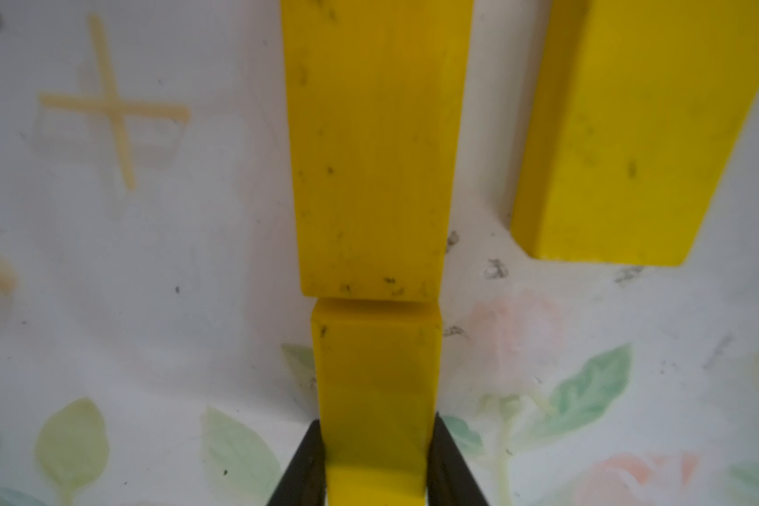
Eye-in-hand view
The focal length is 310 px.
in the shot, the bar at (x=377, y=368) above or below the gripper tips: above
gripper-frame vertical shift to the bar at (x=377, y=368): up 36 millimetres
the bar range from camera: 70 millimetres
